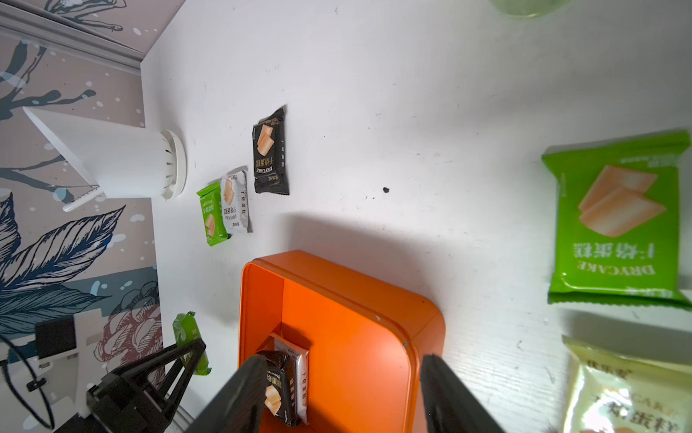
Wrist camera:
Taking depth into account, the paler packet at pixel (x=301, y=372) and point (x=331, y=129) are 9.3 inches apart.
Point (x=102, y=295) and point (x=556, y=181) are 30.6 inches apart.
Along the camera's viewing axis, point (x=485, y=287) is 7.1 inches out.
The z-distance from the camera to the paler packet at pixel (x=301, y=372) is 10.8 inches.
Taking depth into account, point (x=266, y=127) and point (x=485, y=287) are 10.2 inches apart.
